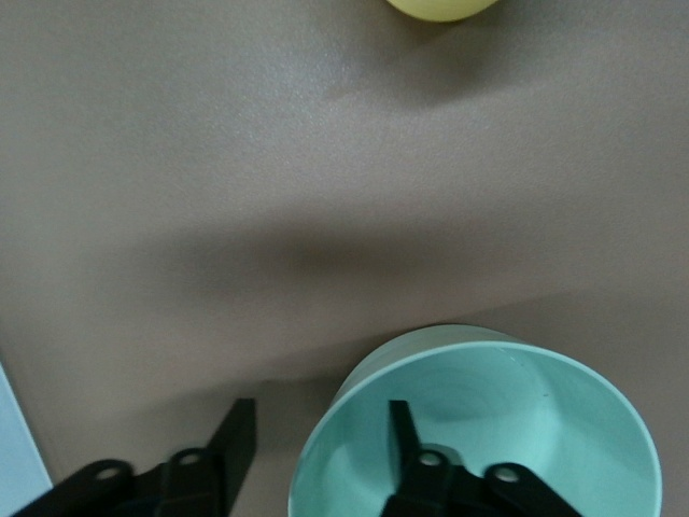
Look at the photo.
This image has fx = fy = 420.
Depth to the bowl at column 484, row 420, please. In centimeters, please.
About 17.3 centimeters
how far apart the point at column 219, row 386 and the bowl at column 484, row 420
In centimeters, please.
About 11.1 centimeters
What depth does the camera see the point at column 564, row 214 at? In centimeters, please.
About 15.5 centimeters
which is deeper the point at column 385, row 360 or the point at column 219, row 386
The point at column 219, row 386
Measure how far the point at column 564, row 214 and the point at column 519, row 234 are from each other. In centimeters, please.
About 1.8 centimeters
